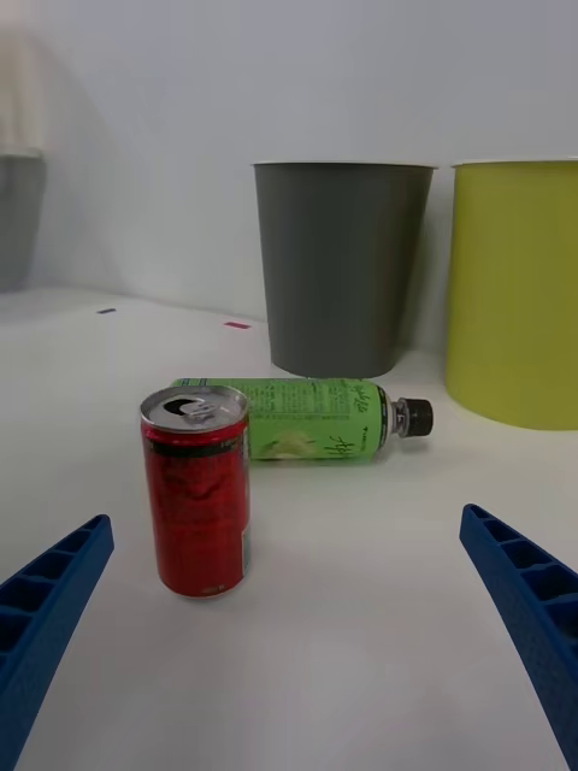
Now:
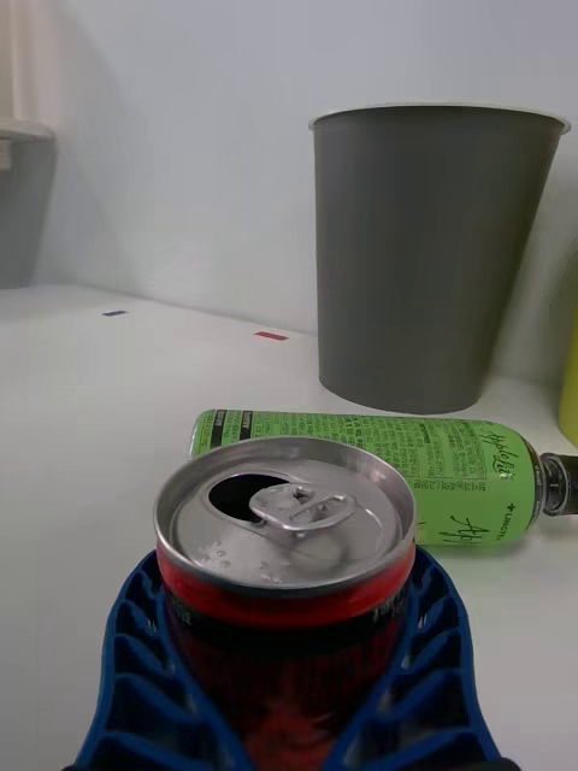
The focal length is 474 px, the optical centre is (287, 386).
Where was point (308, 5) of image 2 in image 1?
[252, 56]
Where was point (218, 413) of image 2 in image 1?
[184, 380]
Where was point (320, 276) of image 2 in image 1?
[265, 279]
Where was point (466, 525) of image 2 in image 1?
[340, 442]
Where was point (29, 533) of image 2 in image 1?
[67, 463]
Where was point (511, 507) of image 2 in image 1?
[365, 429]
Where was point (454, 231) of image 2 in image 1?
[353, 246]
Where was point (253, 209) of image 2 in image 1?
[218, 219]
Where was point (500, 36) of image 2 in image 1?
[394, 89]
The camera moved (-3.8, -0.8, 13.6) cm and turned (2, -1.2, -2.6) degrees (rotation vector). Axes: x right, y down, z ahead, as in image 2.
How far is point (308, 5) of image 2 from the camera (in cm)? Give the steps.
In image 1: (252, 56)
Lens distortion: too large to triangulate
Estimated depth ≈ 51.1 cm
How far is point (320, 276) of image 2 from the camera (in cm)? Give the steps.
In image 1: (265, 279)
Lens distortion: small
With the camera's turn undone = (265, 279) rotated by (-2, 1.2, 2.6) degrees = (280, 296)
Shift in x = 280 − 320 = -40 px
Pixels from centre = 280 − 287 = -7 px
Depth = (focal length × move right − pixels from centre × move ahead) / shift = (474 × (-3.8) − (-7) × 13.6) / (-40) = (-1801.2 − (-95.2)) / (-40) = -1706 / (-40) = 42.6 cm
